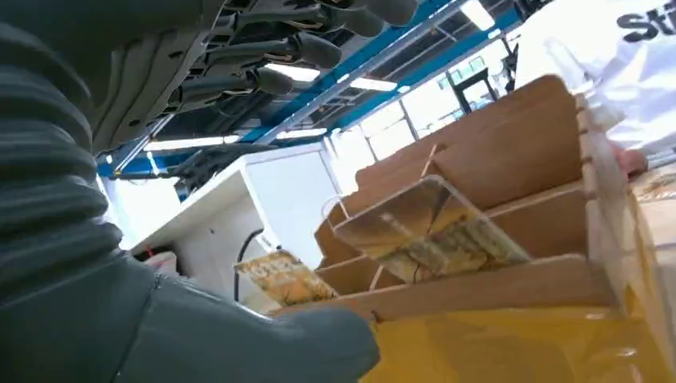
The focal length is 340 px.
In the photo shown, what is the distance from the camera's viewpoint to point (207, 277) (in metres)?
0.91

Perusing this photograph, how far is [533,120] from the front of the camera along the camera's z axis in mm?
230

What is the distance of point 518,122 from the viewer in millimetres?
236

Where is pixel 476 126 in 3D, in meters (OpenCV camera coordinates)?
(0.095, -0.052, 0.252)

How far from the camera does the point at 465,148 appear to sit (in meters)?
0.25

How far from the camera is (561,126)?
223 mm

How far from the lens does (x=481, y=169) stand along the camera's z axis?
0.832 feet

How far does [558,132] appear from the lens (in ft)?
0.74

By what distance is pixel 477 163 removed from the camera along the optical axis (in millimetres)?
254

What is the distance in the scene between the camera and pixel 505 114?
0.24m
